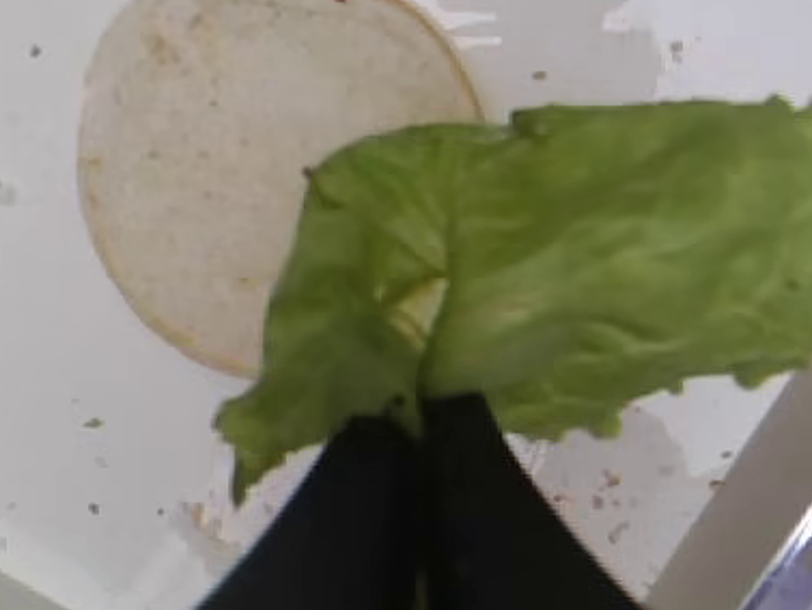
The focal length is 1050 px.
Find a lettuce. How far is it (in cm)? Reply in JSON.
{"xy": [561, 264], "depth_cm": 11.3}
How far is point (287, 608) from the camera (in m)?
0.074
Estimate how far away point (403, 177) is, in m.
0.124
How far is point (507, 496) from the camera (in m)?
0.091
